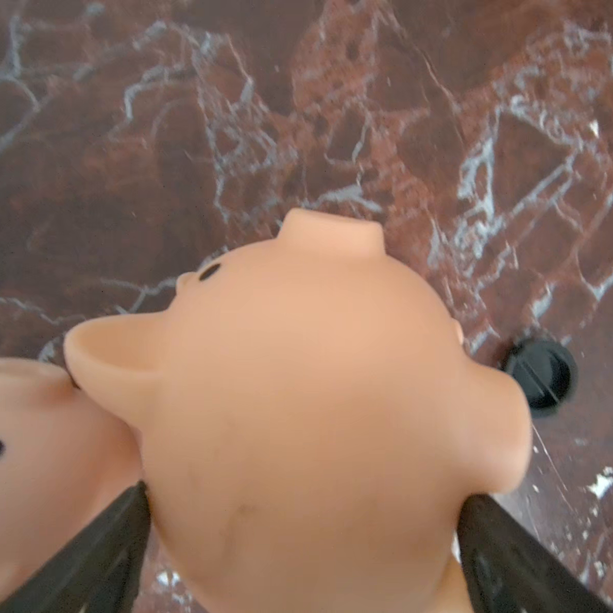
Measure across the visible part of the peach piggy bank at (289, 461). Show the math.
True size ≈ 8.8 cm
Edges: (158, 532), (474, 362)
Apparent size = sqrt((474 - 158)^2 + (532 - 362)^2) = 359 px
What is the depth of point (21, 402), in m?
0.11
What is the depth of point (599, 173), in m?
0.17
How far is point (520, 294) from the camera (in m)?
0.17
